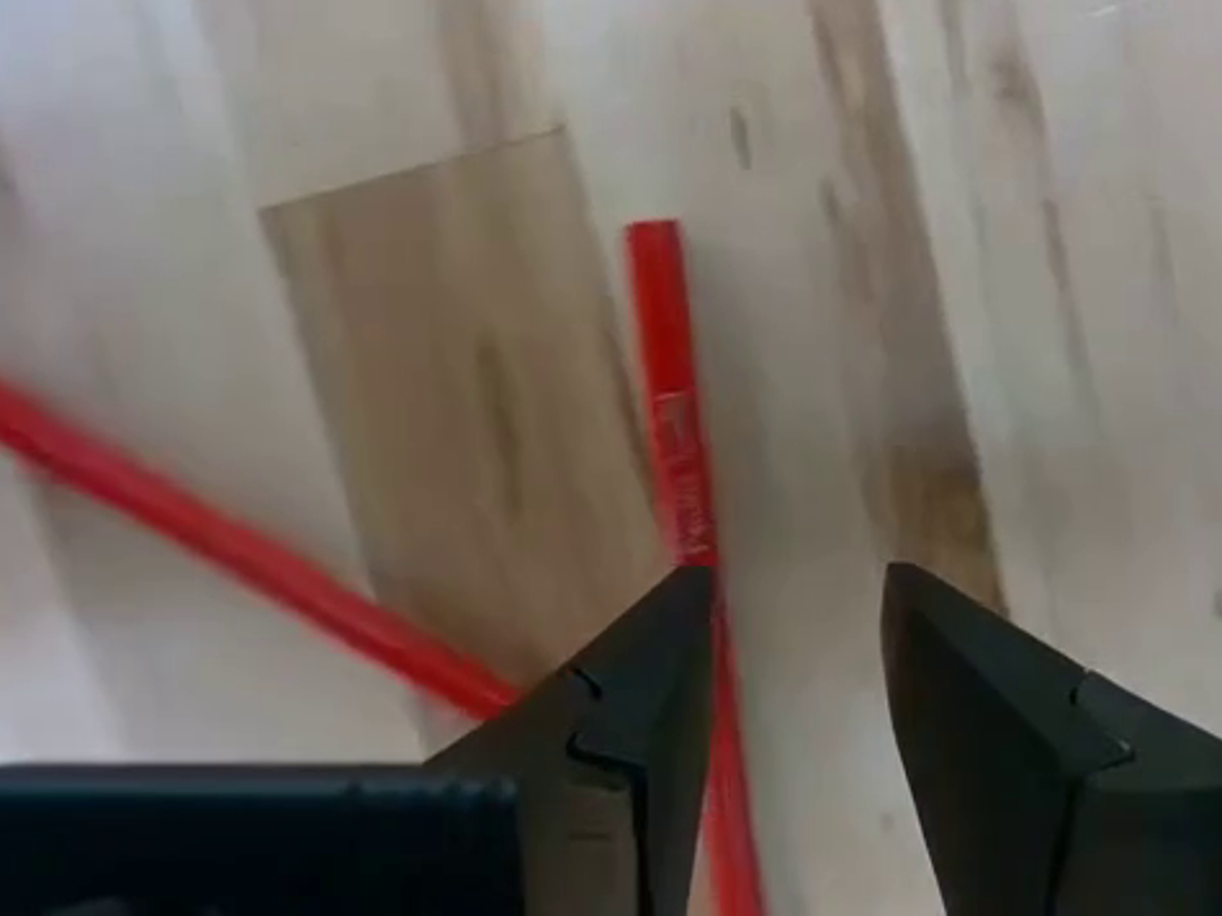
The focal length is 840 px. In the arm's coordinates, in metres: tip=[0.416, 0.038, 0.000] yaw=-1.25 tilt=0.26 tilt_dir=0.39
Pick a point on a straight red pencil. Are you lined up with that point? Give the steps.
Straight red pencil: pixel (690, 515)
Going straight down, the gripper lands at: (809, 588)
Offset right in the image ≈ -0.016 m
Offset up in the image ≈ 0.011 m
Image right, in the arm's axes = (cos(yaw), sin(yaw)) = (cos(-1.25), sin(-1.25)) = (0.315, -0.949)
Image up, in the arm's axes = (-sin(yaw), cos(yaw)) = (0.949, 0.315)
Move = offset right · image right + offset up · image up = -0.016 · (0.315, -0.949) + 0.011 · (0.949, 0.315) = (0.005, 0.019) m
New position = tip + move = (0.416, 0.038) + (0.005, 0.019) = (0.421, 0.057) m
Distance to move = √(0.005² + 0.019²) = 0.01965 m
Lined up (within 0.02 m)? 0.01965 < 0.02, so yes
